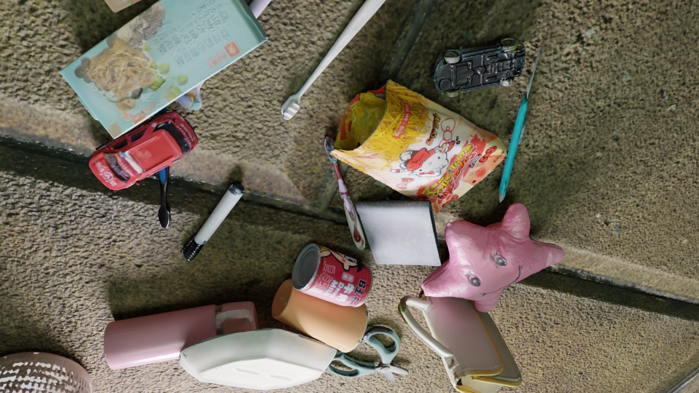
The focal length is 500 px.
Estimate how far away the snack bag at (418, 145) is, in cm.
59.2
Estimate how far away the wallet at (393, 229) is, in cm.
66.6
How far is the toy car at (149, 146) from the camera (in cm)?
52.2
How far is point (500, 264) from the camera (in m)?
0.671
